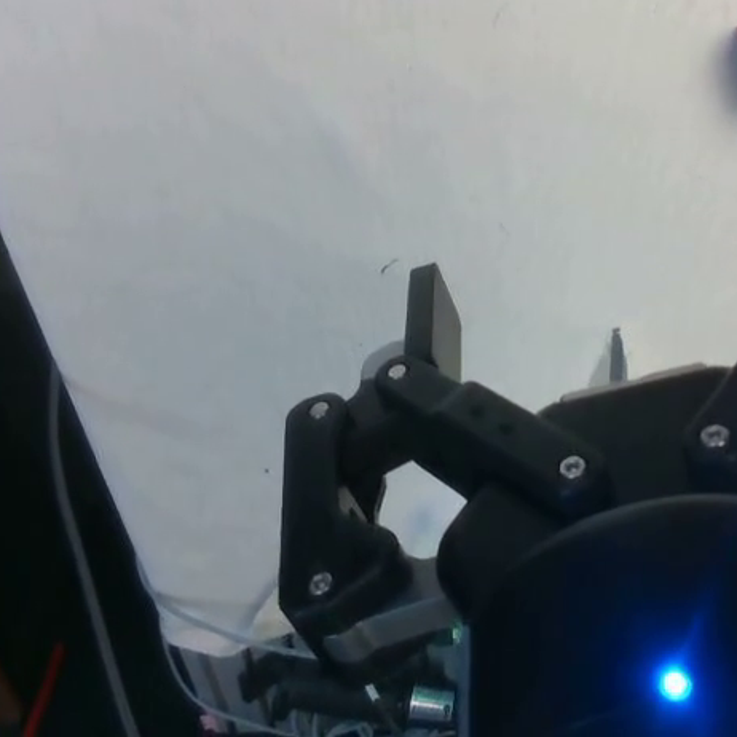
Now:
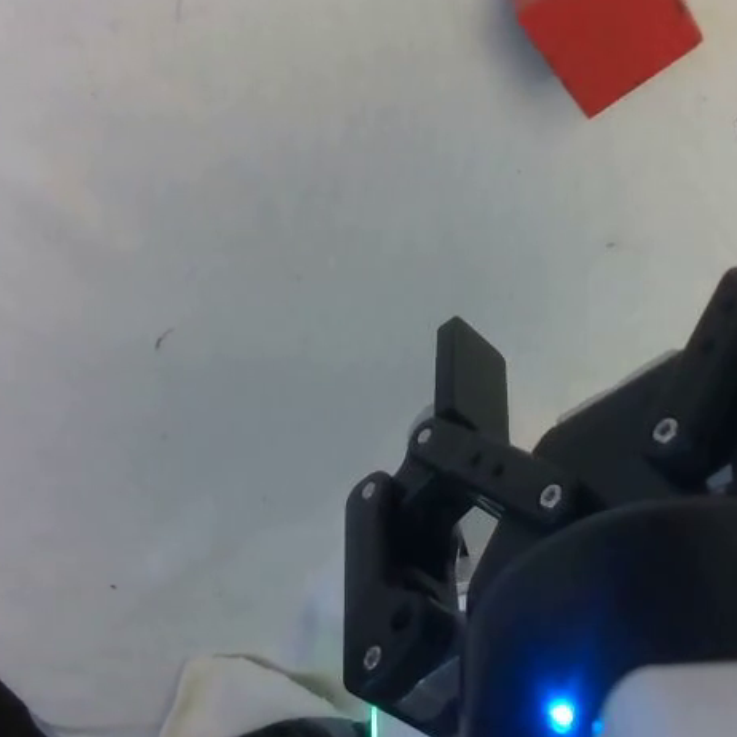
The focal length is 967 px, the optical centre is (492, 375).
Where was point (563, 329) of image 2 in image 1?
[694, 306]
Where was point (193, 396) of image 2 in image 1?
[392, 314]
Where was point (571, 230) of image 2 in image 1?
[723, 228]
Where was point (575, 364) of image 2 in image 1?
[693, 336]
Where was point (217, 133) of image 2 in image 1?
[489, 111]
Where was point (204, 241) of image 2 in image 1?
[448, 192]
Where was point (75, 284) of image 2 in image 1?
[338, 209]
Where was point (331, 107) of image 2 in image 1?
[578, 106]
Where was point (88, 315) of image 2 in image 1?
[338, 235]
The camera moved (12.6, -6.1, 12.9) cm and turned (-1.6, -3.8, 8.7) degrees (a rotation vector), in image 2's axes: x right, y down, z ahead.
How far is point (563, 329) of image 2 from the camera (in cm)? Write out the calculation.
Same point in image 1: (694, 306)
Lens distortion: small
Without the rotation = (694, 306) rotated by (1.6, 3.8, -8.7) degrees = (747, 242)
Shift in x = 747 − 563 = 184 px
Pixels from centre = 747 − 492 = 255 px
Depth = (focal length × move right − pixels from centre × move ahead) ÷ shift = (967 × 12.6 − 255 × 12.9) ÷ 184 = (12184.2 − 3289.5) ÷ 184 = 8894.7 ÷ 184 = 48.3 cm
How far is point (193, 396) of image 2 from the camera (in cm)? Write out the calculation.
Same point in image 1: (392, 314)
Lens distortion: small
Without the rotation = (392, 314) rotated by (1.6, 3.8, -8.7) degrees = (446, 298)
Shift in x = 446 − 193 = 253 px
Pixels from centre = 446 − 492 = -46 px
Depth = (focal length × move right − pixels from centre × move ahead) ÷ shift = (967 × 12.6 − (-46) × 12.9) ÷ 253 = (12184.2 − (-593.4)) ÷ 253 = 12777.6 ÷ 253 = 50.5 cm
